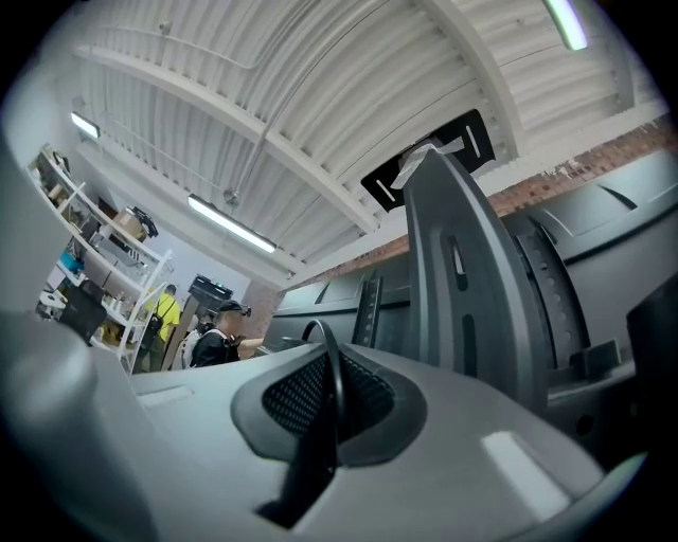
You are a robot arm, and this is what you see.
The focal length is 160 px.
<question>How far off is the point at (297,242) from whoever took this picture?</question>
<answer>approx. 2.16m</answer>
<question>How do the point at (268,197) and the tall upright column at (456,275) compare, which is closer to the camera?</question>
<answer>the tall upright column at (456,275)</answer>
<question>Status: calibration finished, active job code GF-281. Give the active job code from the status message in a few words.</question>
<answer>GF-281</answer>
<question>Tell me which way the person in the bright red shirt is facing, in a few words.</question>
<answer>The bright shirt is yellow, not red.</answer>
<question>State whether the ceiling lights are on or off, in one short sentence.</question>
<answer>The ceiling lights are on.</answer>
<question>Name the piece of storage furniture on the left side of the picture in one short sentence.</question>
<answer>It is a white shelving unit holding assorted items.</answer>
